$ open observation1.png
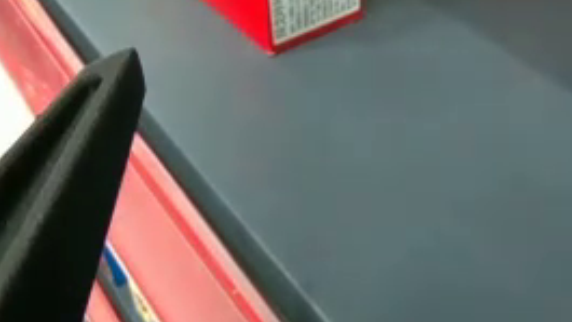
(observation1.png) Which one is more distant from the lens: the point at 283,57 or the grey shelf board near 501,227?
Looks like the point at 283,57.

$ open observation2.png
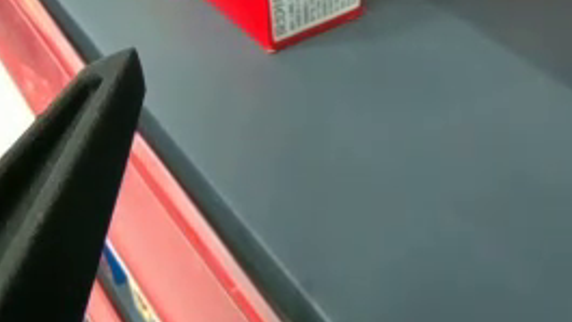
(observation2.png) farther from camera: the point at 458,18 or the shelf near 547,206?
It's the point at 458,18.

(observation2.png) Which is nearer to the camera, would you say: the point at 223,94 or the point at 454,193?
The point at 454,193, it seems.

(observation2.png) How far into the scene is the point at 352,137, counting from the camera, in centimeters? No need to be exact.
The camera is 24 cm from the point at 352,137.

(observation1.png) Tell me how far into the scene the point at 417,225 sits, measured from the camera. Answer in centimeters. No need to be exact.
The depth is 21 cm.

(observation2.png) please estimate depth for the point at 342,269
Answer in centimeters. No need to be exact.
About 20 cm from the camera.

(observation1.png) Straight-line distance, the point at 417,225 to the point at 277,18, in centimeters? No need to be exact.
roughly 10 cm

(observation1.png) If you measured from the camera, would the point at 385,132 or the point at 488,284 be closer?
The point at 488,284, it seems.

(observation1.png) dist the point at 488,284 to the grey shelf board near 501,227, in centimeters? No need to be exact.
roughly 2 cm

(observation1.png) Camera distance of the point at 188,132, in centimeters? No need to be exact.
I'd say 25 cm.

